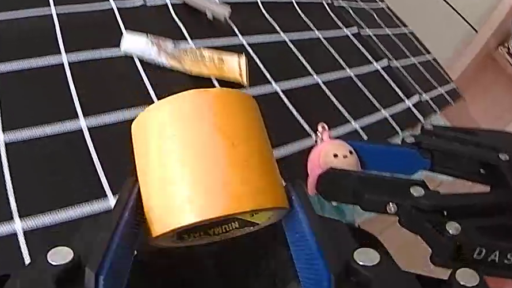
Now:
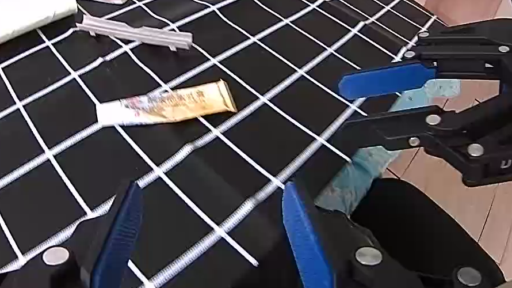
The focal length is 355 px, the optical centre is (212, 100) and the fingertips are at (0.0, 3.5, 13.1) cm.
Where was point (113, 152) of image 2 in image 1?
[123, 75]
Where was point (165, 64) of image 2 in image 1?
[198, 26]
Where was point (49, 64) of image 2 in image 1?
out of view
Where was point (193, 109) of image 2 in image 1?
[209, 68]
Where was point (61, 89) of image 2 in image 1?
[97, 13]
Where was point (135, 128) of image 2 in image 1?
[151, 66]
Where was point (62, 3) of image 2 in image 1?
out of view
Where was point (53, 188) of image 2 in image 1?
[56, 88]
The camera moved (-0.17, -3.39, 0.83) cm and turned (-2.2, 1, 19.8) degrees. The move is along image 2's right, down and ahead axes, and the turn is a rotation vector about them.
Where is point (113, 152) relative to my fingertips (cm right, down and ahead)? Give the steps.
In image 1: (123, 75)
Lens distortion: small
Without the rotation = (123, 75) rotated by (2.2, -1, -19.8) degrees = (111, 94)
Disparity in y = 94 - 152 = -58 px
Pixels from centre = 94 - 100 = -6 px
Depth = (focal length × move down - pixels from centre × move ahead) / disparity = (355 × (-3.39) - (-6) × 0.83) / (-58) = (-1203.45 - (-4.98)) / (-58) = -1198.47 / (-58) = 20.7 cm
Right of the camera ≈ -6.0 cm
Down from the camera ≈ 3.1 cm
From the fingertips = (right, down, depth) - fingertips = (-6.0, 3.1, 20.7) - (0.0, 3.5, 13.1) = (-6.0, -0.4, 7.6) cm
Between the fingers? no
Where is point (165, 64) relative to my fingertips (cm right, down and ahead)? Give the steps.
In image 1: (198, 26)
Lens distortion: small
Without the rotation = (198, 26) rotated by (2.2, -1, -19.8) degrees = (165, 22)
Disparity in y = 22 - 64 = -42 px
Pixels from centre = 22 - 100 = -78 px
Depth = (focal length × move down - pixels from centre × move ahead) / disparity = (355 × (-3.39) - (-78) × 0.83) / (-42) = (-1203.45 - (-64.74)) / (-42) = -1138.71 / (-42) = 27.1 cm
Right of the camera = (x - centre x) × depth / focal length = (165 - 212) × 27.1 / 355 = -3.6 cm
Down from the camera = (y - centre y) × depth / focal length = (64 - 100) × 27.1 / 355 = -2.7 cm
From the fingertips = (right, down, depth) - fingertips = (-3.6, -2.7, 27.1) - (0.0, 3.5, 13.1) = (-3.6, -6.2, 14.0) cm
Between the fingers? no
